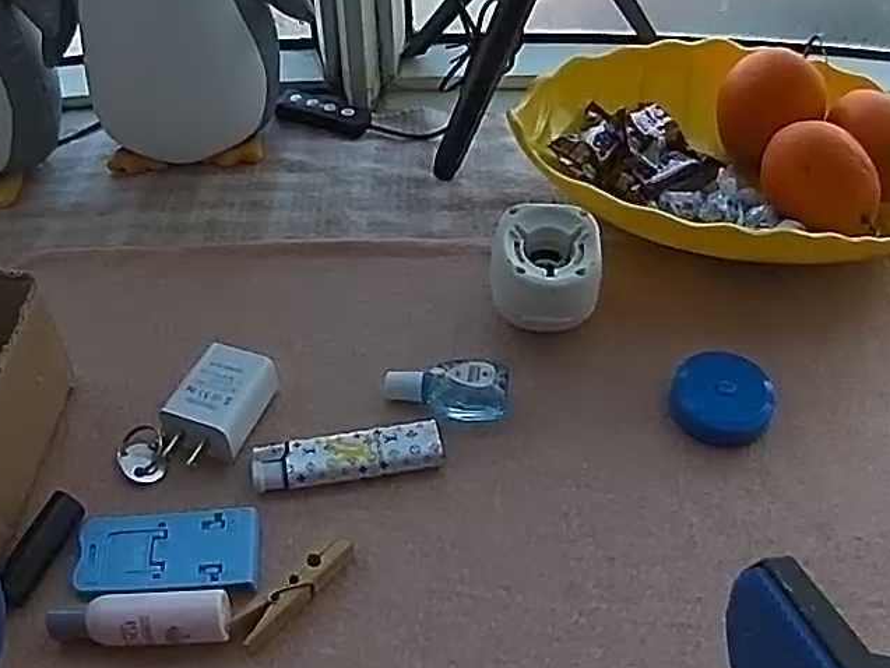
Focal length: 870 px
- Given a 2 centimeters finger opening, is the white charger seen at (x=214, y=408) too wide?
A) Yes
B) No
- A) Yes
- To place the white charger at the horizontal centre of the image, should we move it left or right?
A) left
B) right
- B) right
